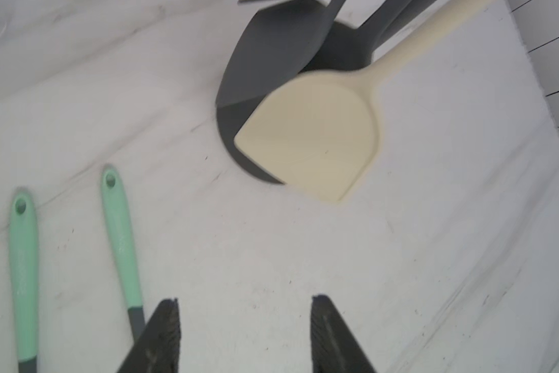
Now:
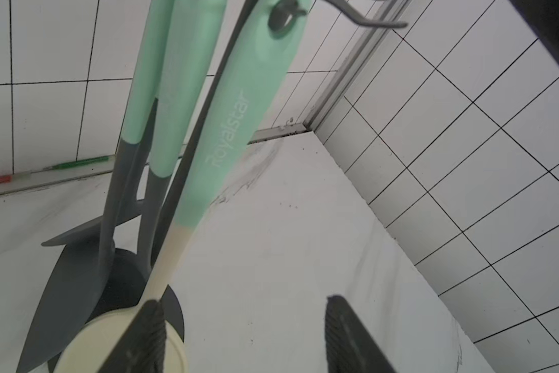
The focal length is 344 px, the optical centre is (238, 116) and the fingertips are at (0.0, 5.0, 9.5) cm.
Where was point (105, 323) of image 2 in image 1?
[320, 79]
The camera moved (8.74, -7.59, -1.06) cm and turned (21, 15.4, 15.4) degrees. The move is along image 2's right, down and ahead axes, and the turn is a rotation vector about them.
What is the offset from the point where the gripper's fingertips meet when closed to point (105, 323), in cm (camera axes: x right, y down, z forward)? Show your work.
Same point in image 1: (320, 79)
Lens distortion: small
Without the rotation = (320, 79) rotated by (-21, -15.4, -15.4) degrees = (231, 198)
Disparity in x = 231 - 105 = 126 px
Pixels from centre = 231 - 238 = -7 px
Depth = (focal length * move right - pixels from centre * move ahead) / disparity = (344 * 8.74 - (-7) * (-1.06)) / 126 = (3006.56 - 7.42) / 126 = 2999.14 / 126 = 23.8 cm
Right of the camera ≈ -9.3 cm
Down from the camera ≈ 13.4 cm
From the fingertips = (right, down, depth) - fingertips = (-9.3, 13.4, 23.8) - (0.0, 5.0, 9.5) = (-9.3, 8.4, 14.3) cm
Would closing now pinch that exact spot? no
